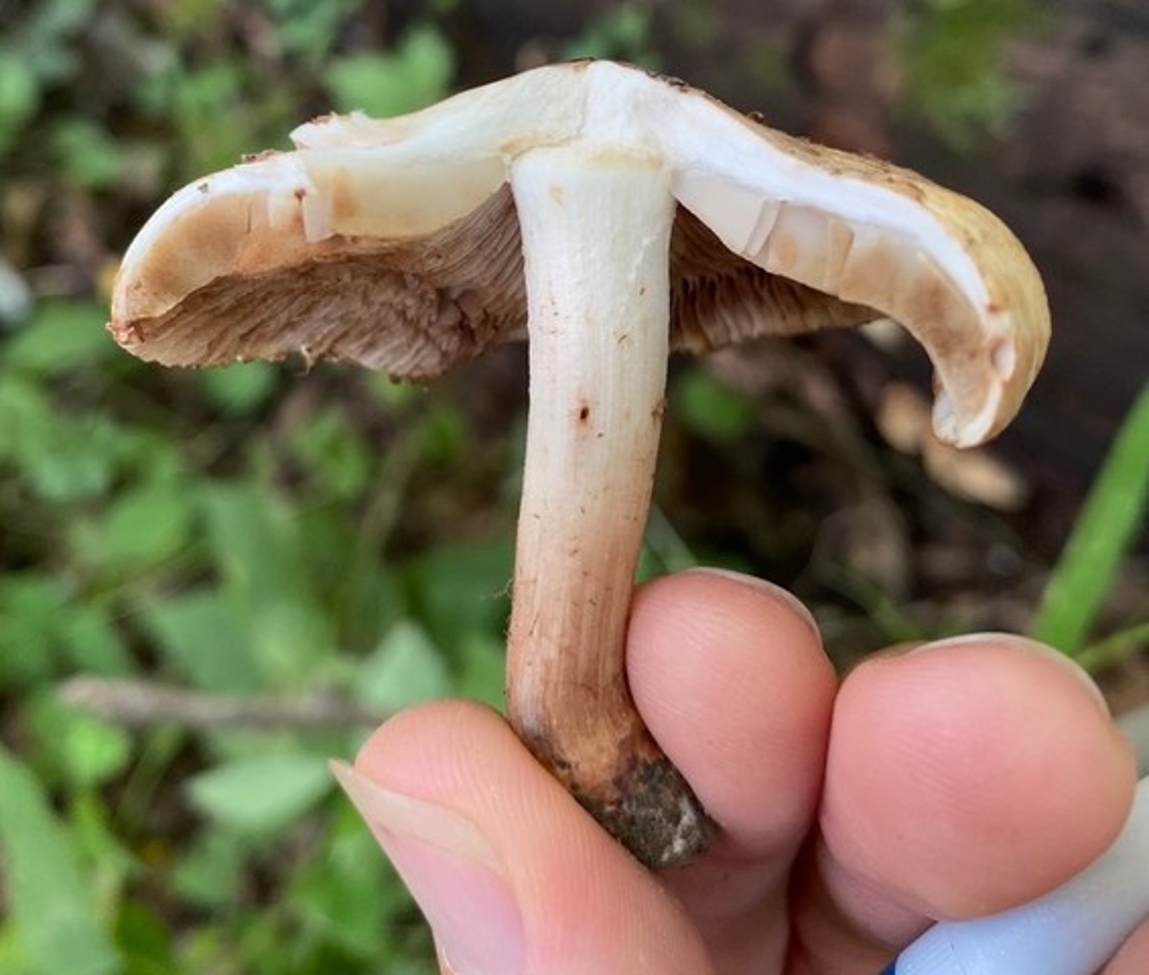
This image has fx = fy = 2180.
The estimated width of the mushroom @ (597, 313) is 5.8 cm.
